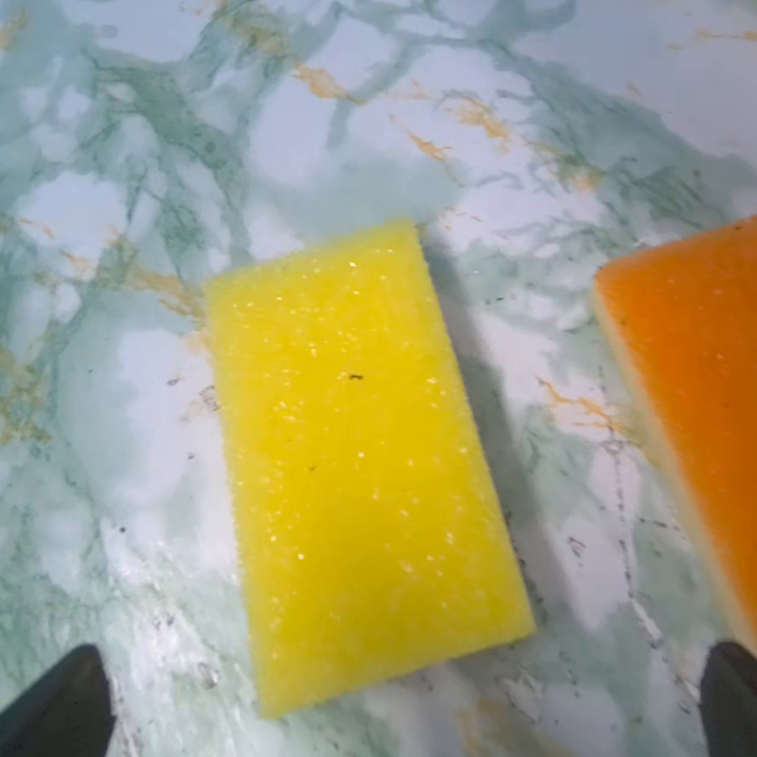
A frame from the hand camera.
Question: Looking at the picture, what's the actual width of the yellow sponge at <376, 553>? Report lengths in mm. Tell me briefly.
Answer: Something like 69 millimeters.

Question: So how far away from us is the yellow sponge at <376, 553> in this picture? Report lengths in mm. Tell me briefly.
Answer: Somewhere near 160 millimeters.

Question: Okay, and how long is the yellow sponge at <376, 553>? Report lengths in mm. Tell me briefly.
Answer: It's 116 millimeters long.

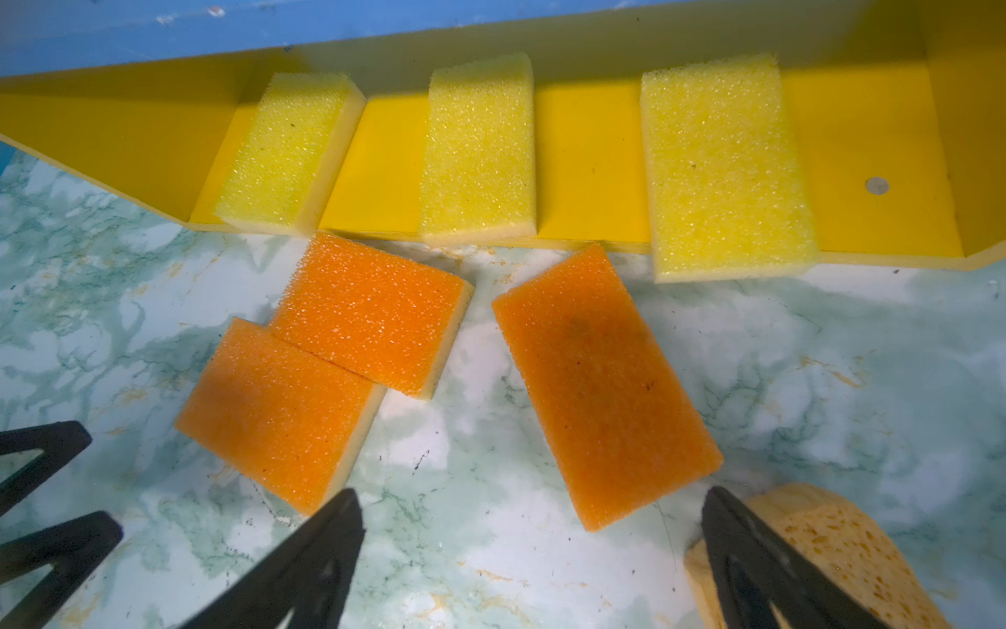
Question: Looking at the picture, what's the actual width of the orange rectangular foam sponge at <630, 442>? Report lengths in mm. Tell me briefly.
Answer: Something like 67 millimeters.

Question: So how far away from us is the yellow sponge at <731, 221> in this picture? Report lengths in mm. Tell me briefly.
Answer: Somewhere near 172 millimeters.

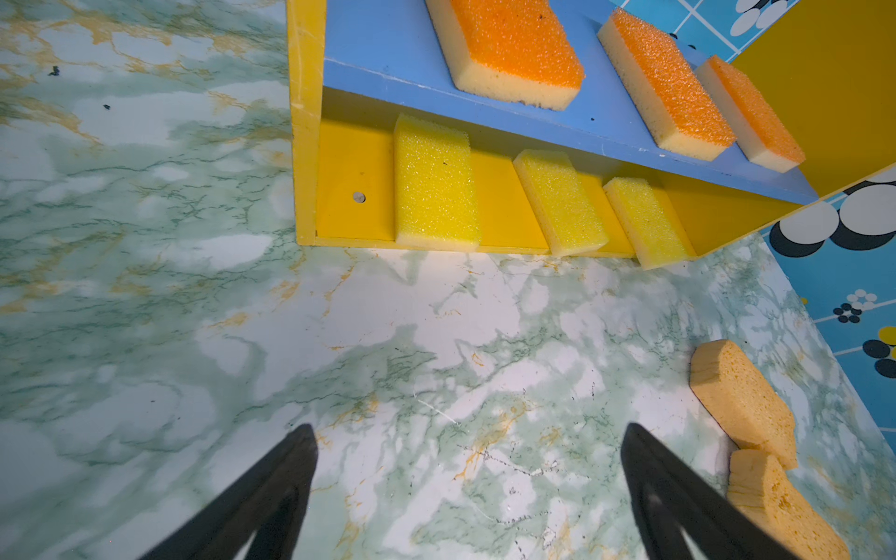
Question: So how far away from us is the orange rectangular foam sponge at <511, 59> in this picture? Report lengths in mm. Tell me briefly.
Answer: Somewhere near 147 millimeters.

